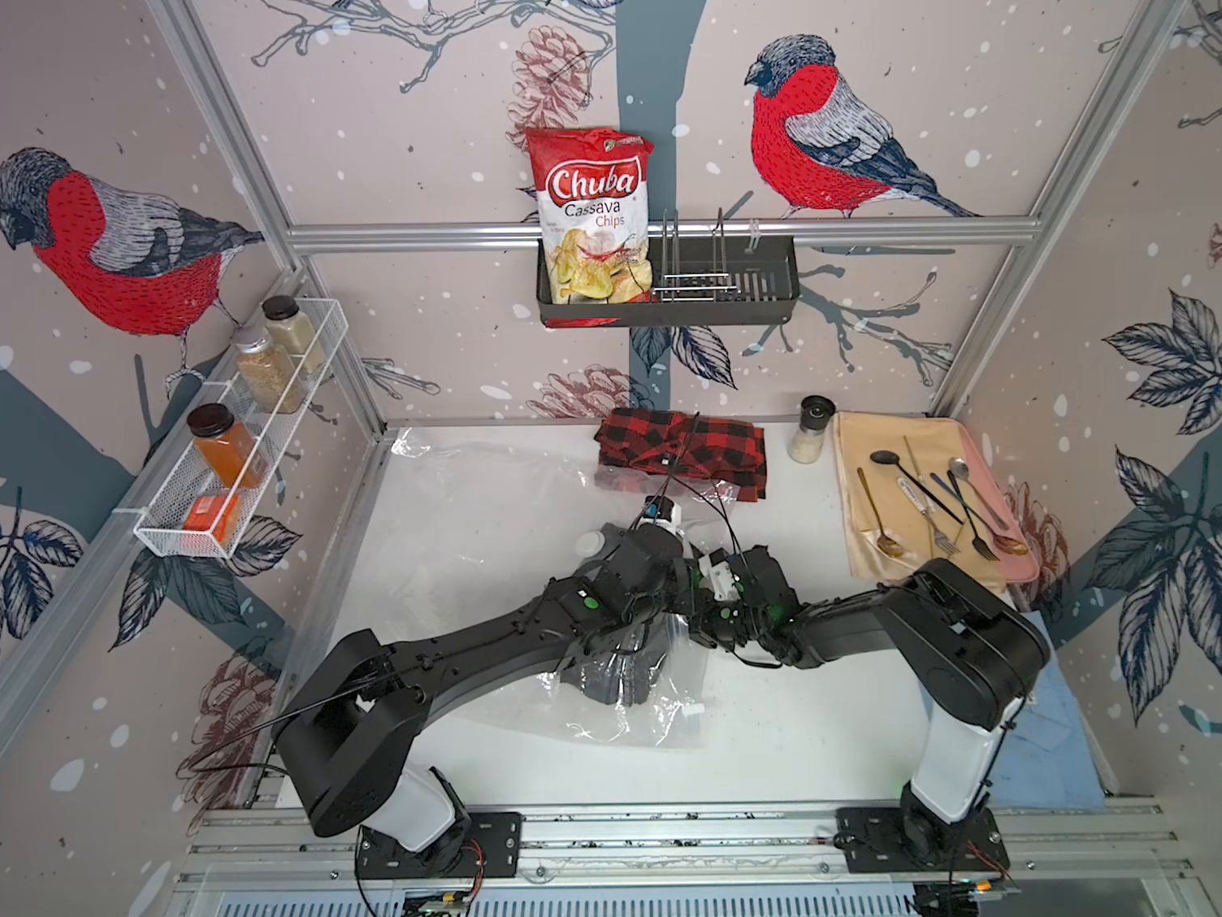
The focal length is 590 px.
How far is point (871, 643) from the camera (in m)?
0.61
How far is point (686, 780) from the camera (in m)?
0.80
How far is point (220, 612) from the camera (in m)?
0.82
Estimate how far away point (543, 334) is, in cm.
114.7
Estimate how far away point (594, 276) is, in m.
0.88
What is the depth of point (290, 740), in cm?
45.3
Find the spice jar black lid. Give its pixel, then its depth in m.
(288, 326), 0.818 m
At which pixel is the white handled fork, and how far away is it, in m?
(912, 493), 1.094 m
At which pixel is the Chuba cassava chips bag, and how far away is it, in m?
(596, 213), 0.827 m
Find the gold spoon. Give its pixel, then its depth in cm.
(888, 545), 101.8 cm
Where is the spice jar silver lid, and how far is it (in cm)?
(271, 375), 76.9 cm
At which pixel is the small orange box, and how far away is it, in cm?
(210, 511), 68.7 cm
